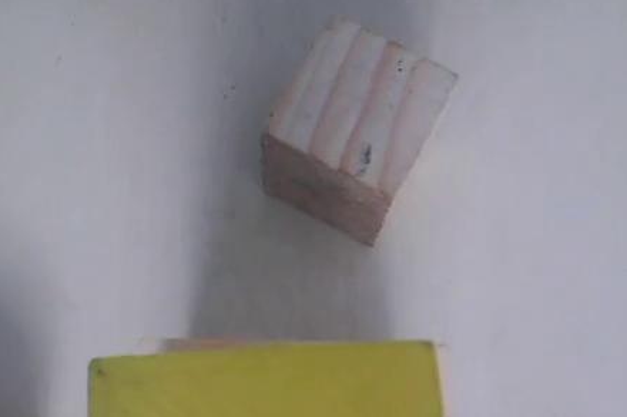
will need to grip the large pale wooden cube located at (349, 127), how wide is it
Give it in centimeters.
5.0 cm
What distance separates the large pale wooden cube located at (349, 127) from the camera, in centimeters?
23.3 cm
